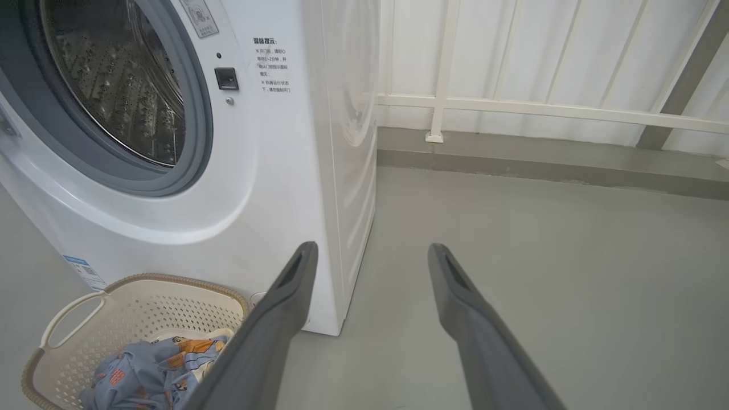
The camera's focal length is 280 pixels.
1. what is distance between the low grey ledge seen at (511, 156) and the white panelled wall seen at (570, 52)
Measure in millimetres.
~370 mm
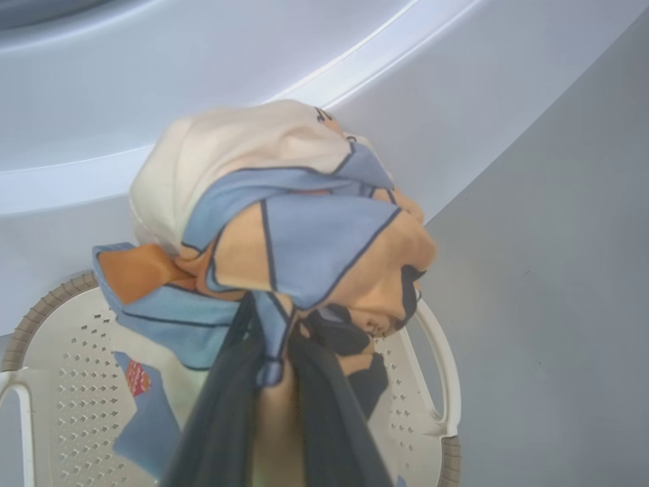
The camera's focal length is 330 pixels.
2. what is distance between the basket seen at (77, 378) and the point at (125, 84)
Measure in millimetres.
~226 mm
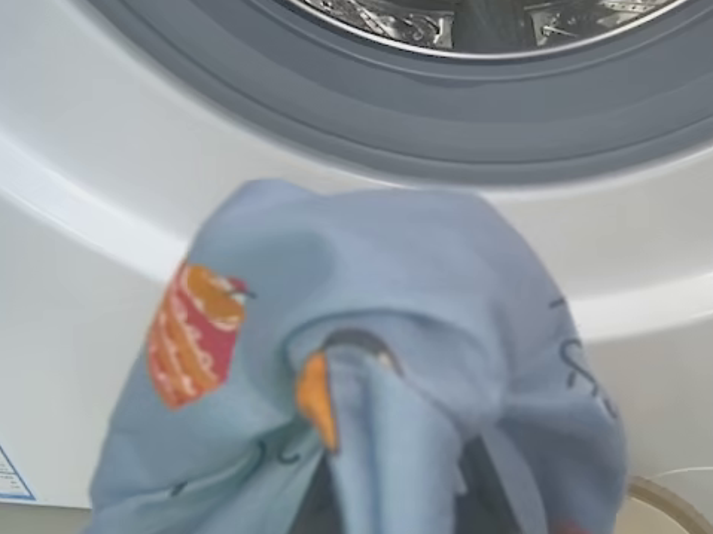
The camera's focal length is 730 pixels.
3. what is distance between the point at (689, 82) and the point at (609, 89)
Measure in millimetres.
~28 mm
